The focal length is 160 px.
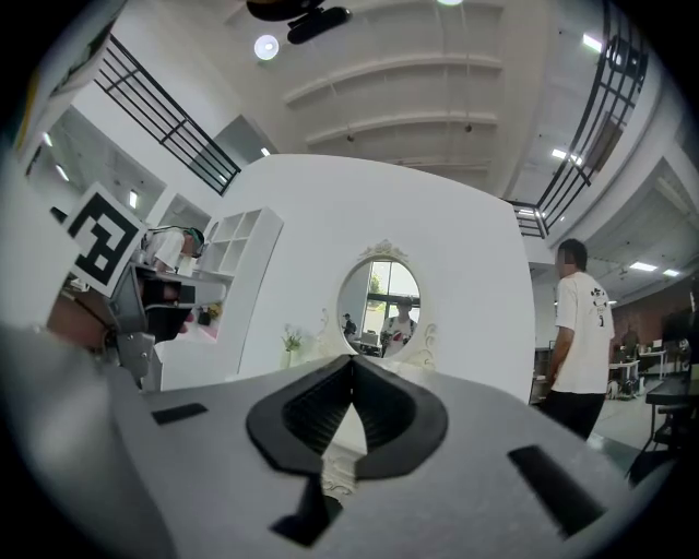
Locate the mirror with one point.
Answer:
[386,306]

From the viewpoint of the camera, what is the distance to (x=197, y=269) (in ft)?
4.265

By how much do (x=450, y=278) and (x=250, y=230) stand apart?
5.097ft

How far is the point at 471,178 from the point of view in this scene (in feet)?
12.248

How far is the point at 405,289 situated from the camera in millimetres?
872

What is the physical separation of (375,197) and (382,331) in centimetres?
96.4

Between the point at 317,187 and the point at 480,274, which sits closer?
the point at 480,274

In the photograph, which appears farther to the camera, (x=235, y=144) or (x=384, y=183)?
(x=235, y=144)

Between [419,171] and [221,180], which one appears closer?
[419,171]

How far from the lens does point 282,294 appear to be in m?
1.111

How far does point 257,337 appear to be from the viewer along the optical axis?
1.049 meters

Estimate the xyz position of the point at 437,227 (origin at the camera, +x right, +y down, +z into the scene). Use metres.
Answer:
(0.541, -0.306, 0.933)

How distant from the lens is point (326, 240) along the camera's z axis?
1.154 metres

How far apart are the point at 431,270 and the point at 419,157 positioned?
4.744 meters

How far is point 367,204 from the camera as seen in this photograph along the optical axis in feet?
3.837

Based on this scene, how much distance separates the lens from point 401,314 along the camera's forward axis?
83.0 cm

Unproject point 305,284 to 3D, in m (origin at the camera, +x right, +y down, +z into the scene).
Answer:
(-0.302, 0.052, 1.070)

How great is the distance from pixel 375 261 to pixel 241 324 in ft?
3.457
